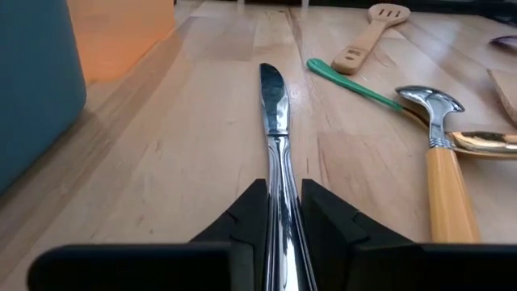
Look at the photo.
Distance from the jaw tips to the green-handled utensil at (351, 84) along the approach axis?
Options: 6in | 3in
6in
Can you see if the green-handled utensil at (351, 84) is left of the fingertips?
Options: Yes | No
No
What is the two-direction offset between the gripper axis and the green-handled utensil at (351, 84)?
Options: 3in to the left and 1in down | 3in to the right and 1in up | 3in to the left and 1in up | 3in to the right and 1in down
3in to the right and 1in up
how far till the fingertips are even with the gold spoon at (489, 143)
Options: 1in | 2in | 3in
2in
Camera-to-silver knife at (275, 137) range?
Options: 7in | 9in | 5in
7in
